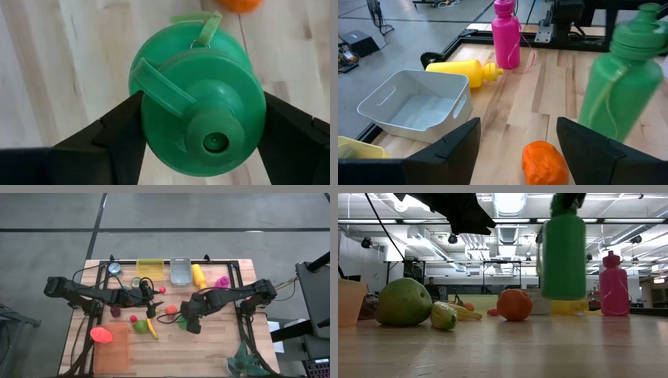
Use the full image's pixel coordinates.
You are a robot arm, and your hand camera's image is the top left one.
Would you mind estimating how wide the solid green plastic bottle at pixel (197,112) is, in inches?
To fit around the solid green plastic bottle at pixel (197,112), the fingers should spread 1.7 in.
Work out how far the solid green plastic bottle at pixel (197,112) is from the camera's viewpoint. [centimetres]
The range from the camera to the solid green plastic bottle at pixel (197,112) is 6.9 cm.
